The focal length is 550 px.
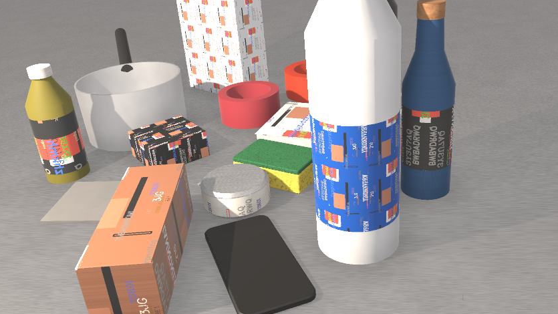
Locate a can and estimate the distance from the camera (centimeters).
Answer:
(235, 190), 65.6 centimeters

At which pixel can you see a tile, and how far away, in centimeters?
[82, 203], 72.4 centimeters

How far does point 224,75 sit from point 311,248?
1.732ft

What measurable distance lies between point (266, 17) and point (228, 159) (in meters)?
0.956

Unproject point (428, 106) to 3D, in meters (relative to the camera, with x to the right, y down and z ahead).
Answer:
(0.167, -0.056, 0.613)

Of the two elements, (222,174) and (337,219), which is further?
(222,174)

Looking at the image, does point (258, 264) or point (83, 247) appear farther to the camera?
point (83, 247)

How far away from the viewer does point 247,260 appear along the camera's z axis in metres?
0.576

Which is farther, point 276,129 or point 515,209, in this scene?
point 276,129

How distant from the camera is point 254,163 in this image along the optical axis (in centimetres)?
72.2

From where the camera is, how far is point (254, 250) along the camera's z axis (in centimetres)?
59.1

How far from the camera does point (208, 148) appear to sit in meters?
0.825

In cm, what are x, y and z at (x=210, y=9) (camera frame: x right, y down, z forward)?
(-12.4, -26.7, 99.6)

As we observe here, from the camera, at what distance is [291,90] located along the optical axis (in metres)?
1.004

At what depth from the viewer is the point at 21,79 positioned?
128.4 cm

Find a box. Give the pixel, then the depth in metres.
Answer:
[137,246], 0.509 metres

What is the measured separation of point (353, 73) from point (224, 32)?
0.563 metres

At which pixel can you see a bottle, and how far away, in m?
(55, 127), 0.753 m

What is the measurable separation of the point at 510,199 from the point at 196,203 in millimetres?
385

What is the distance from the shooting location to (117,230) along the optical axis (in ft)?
1.763

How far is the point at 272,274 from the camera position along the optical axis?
0.552 meters
